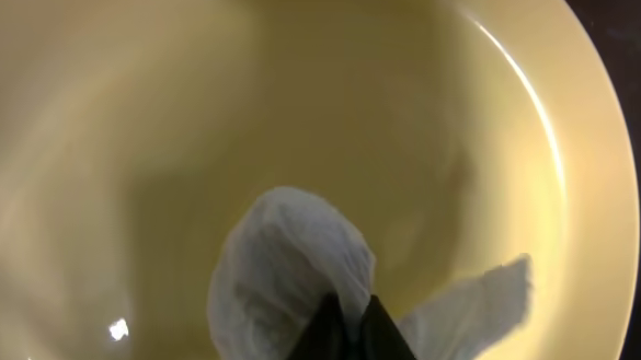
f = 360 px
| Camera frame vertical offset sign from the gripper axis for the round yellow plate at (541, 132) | up |
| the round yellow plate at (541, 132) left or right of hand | right |
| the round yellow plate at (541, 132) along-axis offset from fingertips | 4.0 centimeters |
